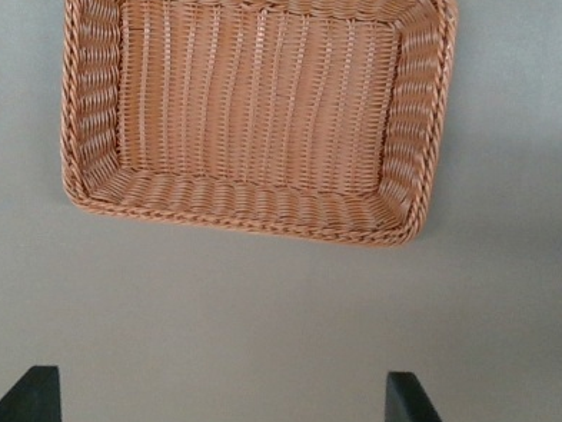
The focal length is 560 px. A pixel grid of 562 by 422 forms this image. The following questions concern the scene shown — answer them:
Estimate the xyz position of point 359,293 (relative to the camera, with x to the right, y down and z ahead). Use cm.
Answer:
(8.5, 9.0, 61.2)

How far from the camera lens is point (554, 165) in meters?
0.580

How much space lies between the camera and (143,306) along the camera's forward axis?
2.009 ft

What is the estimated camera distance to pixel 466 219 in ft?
1.945

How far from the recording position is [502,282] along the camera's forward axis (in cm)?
61.1

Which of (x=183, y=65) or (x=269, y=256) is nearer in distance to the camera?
(x=183, y=65)

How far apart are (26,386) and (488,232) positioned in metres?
0.542

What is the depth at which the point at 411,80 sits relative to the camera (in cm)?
53.0

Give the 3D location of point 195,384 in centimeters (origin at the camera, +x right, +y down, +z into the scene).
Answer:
(-9.9, 19.8, 63.6)

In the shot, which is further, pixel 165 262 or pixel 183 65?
pixel 165 262

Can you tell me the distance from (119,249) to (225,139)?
0.550 feet

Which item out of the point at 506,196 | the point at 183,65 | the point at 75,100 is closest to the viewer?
the point at 75,100

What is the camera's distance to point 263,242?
1.955 feet

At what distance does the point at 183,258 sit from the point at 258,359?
0.473ft

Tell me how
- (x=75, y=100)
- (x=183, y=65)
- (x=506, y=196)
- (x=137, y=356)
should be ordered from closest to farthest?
(x=75, y=100) < (x=183, y=65) < (x=506, y=196) < (x=137, y=356)

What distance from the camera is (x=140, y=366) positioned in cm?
63.0

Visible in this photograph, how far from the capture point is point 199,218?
0.529m

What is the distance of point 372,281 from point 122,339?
0.287 meters

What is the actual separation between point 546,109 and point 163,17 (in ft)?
1.296

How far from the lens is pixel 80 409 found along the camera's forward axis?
2.108 ft

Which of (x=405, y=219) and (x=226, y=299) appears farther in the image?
(x=226, y=299)

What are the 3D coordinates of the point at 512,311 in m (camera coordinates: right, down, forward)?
(0.253, 0.109, 0.620)

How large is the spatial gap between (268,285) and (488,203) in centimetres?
24.9
